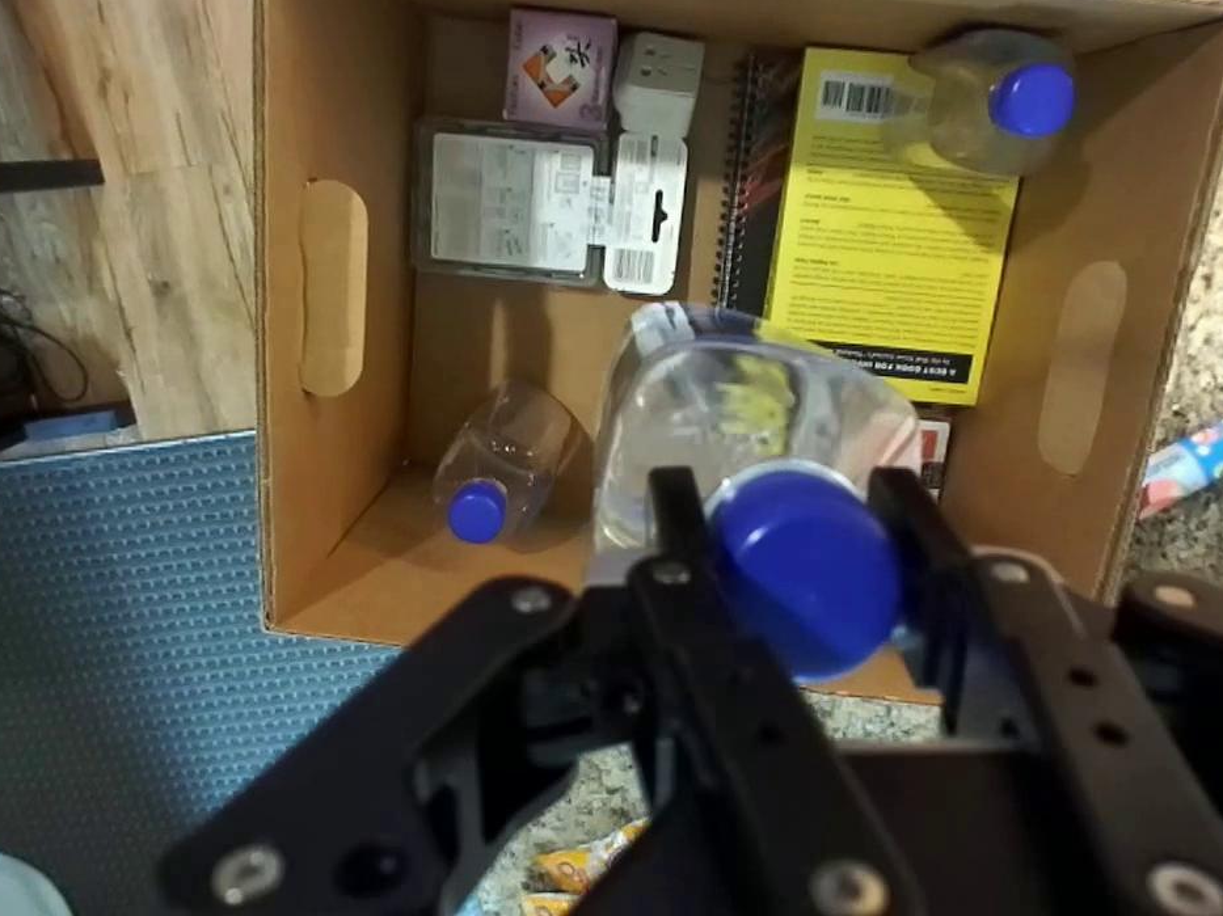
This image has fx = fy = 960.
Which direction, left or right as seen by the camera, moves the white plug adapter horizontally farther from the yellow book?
left
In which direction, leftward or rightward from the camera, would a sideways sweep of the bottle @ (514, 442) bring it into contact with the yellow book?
rightward
